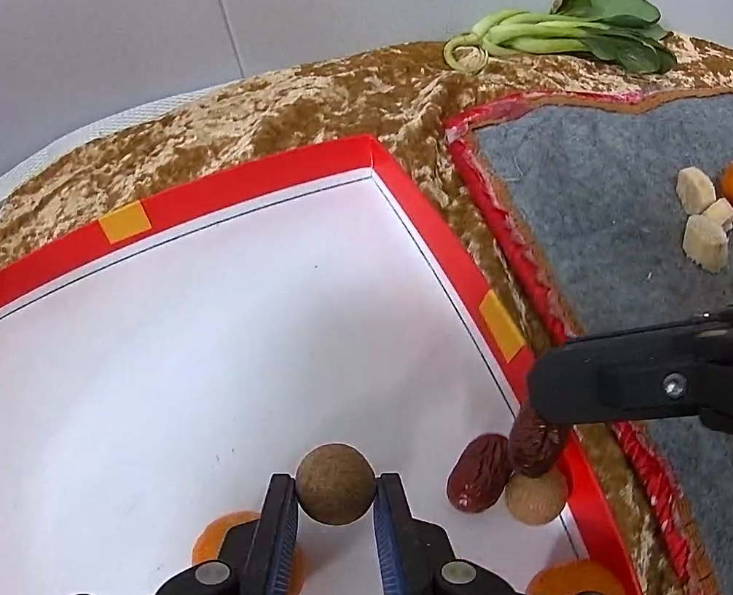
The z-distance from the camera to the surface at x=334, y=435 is 6.0 inches.
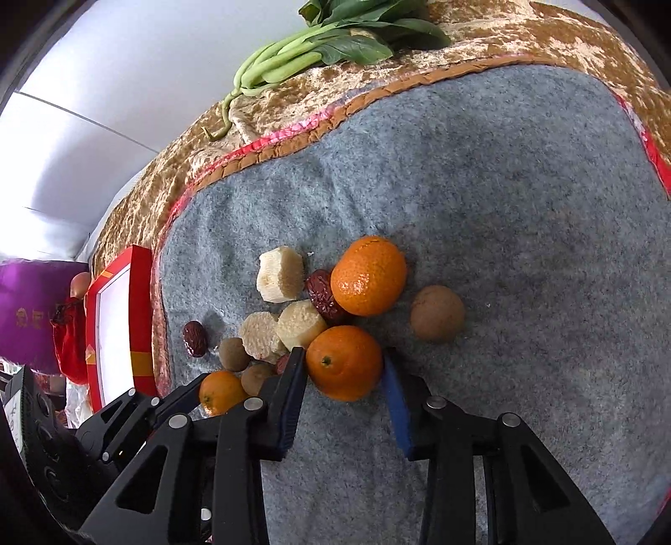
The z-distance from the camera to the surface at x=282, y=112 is 6.8 inches.
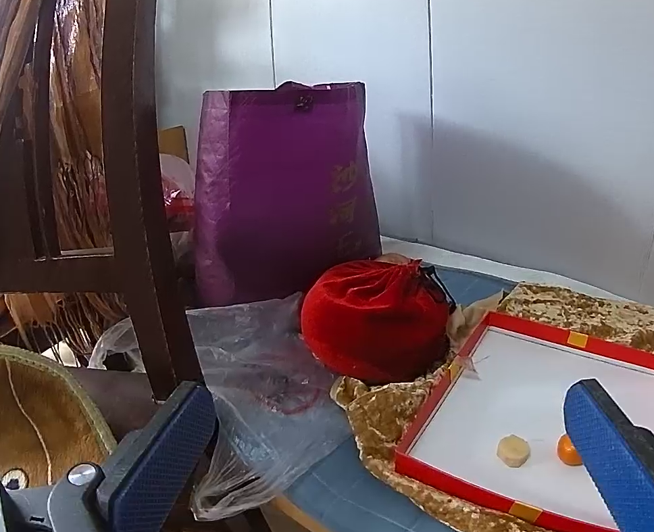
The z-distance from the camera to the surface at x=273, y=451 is 14.8 inches.
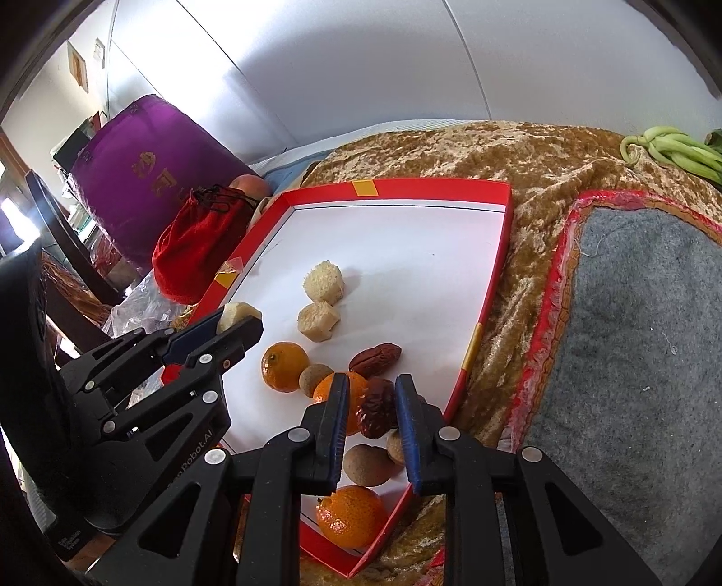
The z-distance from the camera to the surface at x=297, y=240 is 11.1 inches.
